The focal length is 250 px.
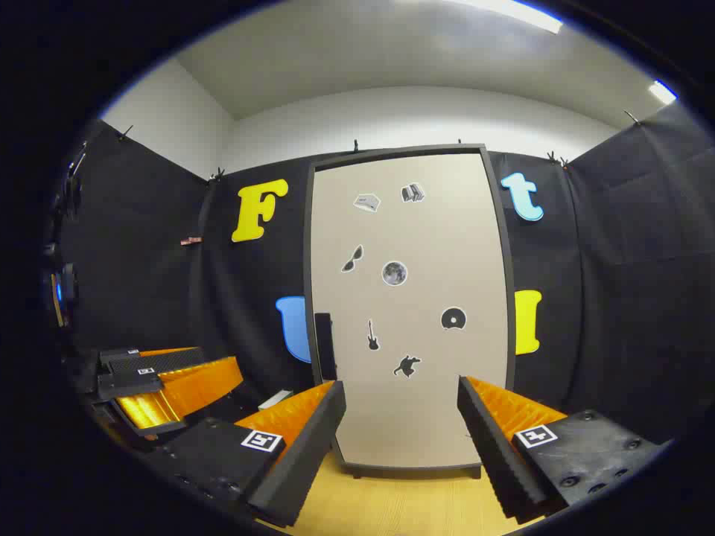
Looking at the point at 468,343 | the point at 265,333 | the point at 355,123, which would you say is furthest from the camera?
the point at 355,123

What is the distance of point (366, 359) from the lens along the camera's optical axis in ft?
1.294

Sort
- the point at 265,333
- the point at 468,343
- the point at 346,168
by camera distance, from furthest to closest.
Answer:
the point at 265,333 → the point at 346,168 → the point at 468,343

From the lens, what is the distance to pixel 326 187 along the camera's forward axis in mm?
471

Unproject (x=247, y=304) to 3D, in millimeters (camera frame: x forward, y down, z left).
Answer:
(915, 164, 463)

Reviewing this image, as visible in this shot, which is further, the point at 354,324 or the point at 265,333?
the point at 265,333

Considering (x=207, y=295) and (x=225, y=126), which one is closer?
(x=207, y=295)

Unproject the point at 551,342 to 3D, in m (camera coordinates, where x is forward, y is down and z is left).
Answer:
(0.686, 0.349, -0.771)

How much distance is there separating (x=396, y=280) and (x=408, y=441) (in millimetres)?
368

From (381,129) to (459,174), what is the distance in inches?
36.83

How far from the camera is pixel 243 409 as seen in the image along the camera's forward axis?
852 millimetres

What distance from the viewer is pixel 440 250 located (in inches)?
15.25

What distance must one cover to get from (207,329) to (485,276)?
3.661 ft

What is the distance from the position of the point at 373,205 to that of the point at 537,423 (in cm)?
43.6

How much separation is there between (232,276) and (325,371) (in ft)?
2.463

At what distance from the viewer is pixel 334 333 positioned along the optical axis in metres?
0.416

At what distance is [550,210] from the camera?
74.0cm

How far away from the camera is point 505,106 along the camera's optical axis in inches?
36.17

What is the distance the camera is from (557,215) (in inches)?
28.68

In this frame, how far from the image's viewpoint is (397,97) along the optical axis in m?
1.090

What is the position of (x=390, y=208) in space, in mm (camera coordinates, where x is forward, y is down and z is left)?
(426, -125, -59)

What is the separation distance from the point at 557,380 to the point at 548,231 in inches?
29.47

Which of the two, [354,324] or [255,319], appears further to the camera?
[255,319]
